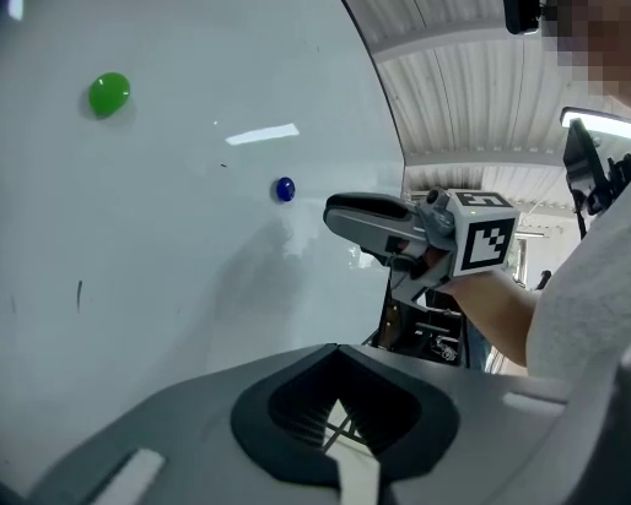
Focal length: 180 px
From the camera's point of view, is the spot at pixel column 352, row 158 or the spot at pixel column 257, row 275 farther away?
the spot at pixel column 352, row 158

Which sits closer to the camera, the blue magnet at pixel column 285, row 189 or the spot at pixel column 443, row 102, in this frame?
the blue magnet at pixel column 285, row 189

Please give distance of the blue magnet at pixel column 285, row 189 from the spot at pixel column 257, row 92.
11.6 cm

is the spot at pixel column 321, row 151 nearer to camera compared to the spot at pixel column 456, row 195
Yes or no?
no

From where this photo was taken, how far away is the spot at pixel column 257, row 92?
16.2 cm

Give me the depth of the spot at pixel column 269, row 106.
18.1 cm

